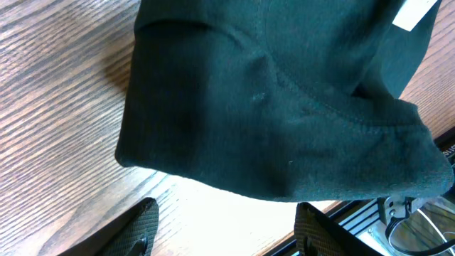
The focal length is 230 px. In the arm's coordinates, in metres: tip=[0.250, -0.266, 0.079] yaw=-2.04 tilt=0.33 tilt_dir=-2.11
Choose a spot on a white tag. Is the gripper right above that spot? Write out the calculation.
White tag: at (416, 13)
Where the gripper would land: (219, 194)
Gap right in the image ≈ 0.128 m
Gap up in the image ≈ 0.072 m
Image right, in the arm's axes = (cos(yaw), sin(yaw)) = (cos(-2.04), sin(-2.04)) = (-0.452, -0.892)
Image up, in the arm's axes = (-sin(yaw), cos(yaw)) = (0.892, -0.452)
Move = gap right × image right + gap up × image up = 0.128 × (-0.452, -0.892) + 0.072 × (0.892, -0.452) = (0.006, -0.147) m
New position = tip + move = (0.250, -0.266) + (0.006, -0.147) = (0.256, -0.413) m
Distance to move = √(0.006² + (-0.147)²) = 0.147 m
Lined up (within 0.02 m)? 0.147 ≥ 0.02, so no
